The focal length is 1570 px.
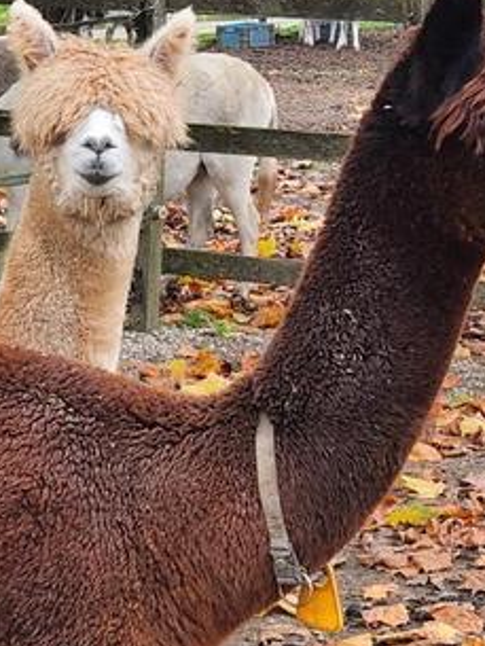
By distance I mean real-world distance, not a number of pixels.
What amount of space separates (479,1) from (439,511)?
4000mm

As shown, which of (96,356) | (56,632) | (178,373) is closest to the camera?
(56,632)

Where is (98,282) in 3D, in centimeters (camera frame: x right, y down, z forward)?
(-45, -13, 492)

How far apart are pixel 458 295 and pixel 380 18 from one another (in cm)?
537

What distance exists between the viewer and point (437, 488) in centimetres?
665

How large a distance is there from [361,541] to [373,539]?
2.8 inches

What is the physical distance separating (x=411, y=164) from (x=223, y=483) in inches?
26.2

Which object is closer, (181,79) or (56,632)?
(56,632)

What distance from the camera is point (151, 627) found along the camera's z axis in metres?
2.67

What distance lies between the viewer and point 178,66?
537 centimetres

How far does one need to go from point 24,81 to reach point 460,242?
273cm

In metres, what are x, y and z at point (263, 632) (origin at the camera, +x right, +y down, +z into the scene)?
(0.07, 1.07, 5.42)

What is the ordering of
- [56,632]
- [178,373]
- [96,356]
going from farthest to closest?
[178,373]
[96,356]
[56,632]

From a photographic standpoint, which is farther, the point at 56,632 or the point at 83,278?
the point at 83,278

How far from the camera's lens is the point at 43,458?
106 inches

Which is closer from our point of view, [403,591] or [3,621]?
[3,621]

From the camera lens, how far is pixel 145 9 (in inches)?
349

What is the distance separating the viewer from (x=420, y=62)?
2.77 m

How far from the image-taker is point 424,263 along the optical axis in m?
2.88

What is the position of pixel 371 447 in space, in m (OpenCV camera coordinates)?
(0.23, 0.23, 2.85)

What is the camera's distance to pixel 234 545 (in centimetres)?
276

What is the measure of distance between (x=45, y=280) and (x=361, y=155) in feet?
6.99

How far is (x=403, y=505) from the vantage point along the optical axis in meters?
6.53
